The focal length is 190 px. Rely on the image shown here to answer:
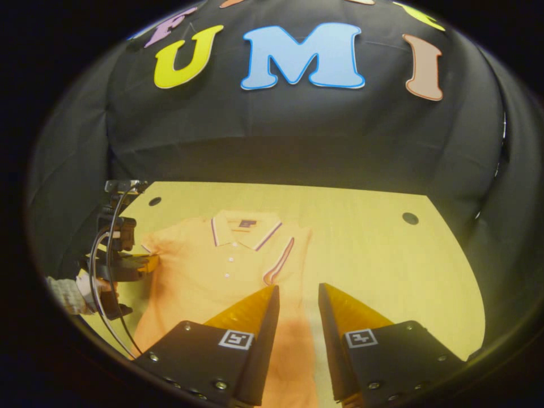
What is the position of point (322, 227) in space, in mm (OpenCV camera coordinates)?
(119, 64, 418)

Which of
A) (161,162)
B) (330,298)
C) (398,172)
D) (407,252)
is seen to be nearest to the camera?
(330,298)

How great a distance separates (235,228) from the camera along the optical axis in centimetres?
43.0

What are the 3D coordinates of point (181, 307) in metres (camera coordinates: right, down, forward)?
(-0.175, 0.209, 0.250)

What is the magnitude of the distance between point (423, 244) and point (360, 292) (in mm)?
232

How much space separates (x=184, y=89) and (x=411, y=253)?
885 millimetres

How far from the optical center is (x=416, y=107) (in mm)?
341

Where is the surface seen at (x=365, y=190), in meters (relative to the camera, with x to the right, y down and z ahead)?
(0.308, -0.052, 0.542)

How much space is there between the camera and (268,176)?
60.3 cm

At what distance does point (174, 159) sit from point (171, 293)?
57.6 cm

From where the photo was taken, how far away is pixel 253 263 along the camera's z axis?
1.136ft

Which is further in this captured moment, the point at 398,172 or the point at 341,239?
the point at 398,172

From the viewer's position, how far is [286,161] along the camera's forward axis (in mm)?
557

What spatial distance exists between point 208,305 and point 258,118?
547mm

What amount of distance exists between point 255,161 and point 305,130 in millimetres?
196

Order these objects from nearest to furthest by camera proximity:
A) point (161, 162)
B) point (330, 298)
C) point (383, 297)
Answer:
1. point (330, 298)
2. point (383, 297)
3. point (161, 162)

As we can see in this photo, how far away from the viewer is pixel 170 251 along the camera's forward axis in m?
0.382

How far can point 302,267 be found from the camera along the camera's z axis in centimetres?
32.1

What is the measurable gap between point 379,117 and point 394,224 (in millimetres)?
354

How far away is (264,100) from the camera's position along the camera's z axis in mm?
454

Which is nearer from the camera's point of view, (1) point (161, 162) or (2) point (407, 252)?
(2) point (407, 252)

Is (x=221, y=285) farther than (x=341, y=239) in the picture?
No

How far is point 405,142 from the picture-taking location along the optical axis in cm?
42.1
